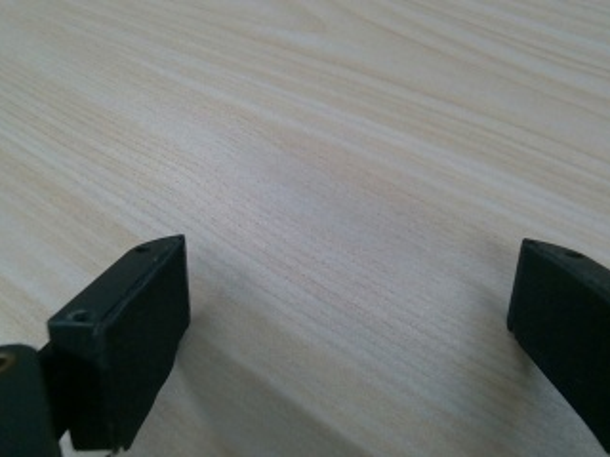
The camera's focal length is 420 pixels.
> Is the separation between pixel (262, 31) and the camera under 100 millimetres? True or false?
false
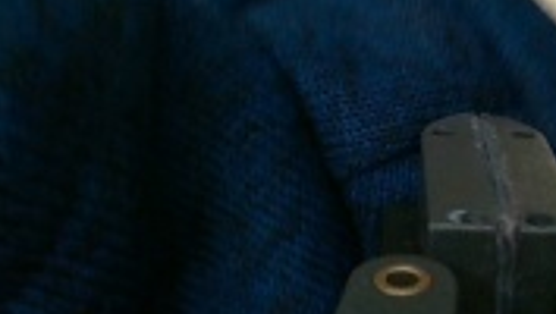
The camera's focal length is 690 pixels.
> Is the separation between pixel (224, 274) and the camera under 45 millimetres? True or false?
false
